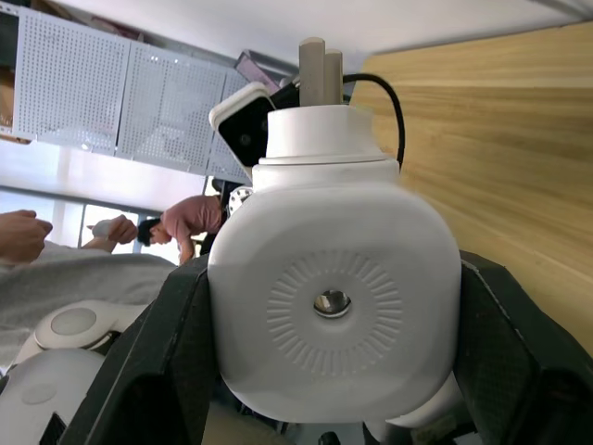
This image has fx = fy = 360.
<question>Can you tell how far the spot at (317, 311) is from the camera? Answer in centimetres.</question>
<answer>around 8.2 centimetres</answer>
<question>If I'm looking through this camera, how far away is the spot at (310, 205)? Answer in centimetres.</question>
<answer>around 7.4 centimetres</answer>
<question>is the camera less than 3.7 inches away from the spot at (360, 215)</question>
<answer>yep</answer>
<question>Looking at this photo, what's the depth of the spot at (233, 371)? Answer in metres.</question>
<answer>around 0.083 metres</answer>
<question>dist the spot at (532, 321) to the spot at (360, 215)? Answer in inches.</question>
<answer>around 1.4 inches</answer>
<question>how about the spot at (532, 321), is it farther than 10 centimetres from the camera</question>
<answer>nope</answer>
